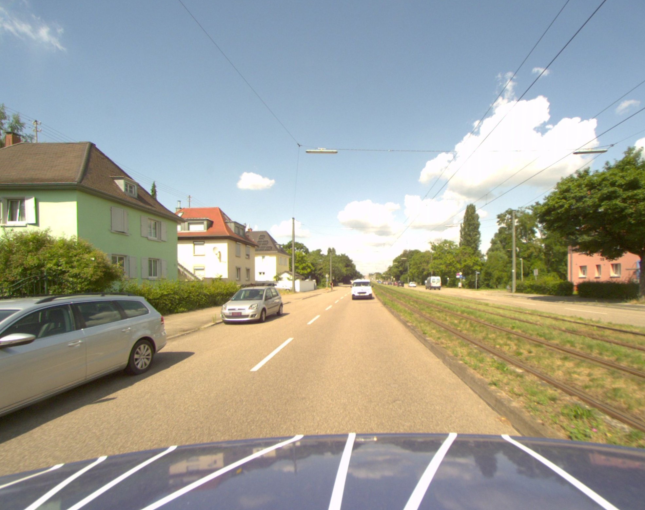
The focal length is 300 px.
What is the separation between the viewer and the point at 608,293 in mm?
21401

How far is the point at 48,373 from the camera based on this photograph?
4.00 metres

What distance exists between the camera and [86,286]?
1137 cm

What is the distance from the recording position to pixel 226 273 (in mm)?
36249

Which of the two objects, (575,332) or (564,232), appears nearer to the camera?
(575,332)

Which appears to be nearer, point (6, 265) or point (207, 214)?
point (6, 265)

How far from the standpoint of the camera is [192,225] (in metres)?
38.3

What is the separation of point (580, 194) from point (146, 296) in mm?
25496

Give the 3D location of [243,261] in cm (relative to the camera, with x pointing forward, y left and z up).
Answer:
(4068, 1001, -102)

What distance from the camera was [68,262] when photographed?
37.4 ft

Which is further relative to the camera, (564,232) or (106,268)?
(564,232)

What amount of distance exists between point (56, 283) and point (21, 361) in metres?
9.47

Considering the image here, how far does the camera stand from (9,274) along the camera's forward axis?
36.3 ft

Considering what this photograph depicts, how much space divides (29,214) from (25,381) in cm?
1931

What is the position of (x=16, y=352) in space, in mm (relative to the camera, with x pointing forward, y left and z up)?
(3623, 3376, -1109)

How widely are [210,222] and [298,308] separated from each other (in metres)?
23.7

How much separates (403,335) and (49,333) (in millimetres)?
7796

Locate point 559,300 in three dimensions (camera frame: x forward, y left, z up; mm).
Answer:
(21870, -19144, -3648)

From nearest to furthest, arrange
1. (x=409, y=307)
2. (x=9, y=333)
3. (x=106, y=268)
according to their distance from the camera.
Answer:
(x=9, y=333) → (x=106, y=268) → (x=409, y=307)

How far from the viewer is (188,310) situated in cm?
1712

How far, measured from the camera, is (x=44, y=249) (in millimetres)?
11527

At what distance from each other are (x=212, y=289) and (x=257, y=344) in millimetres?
12030

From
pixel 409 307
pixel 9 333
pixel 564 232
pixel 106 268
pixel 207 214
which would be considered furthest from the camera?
pixel 207 214
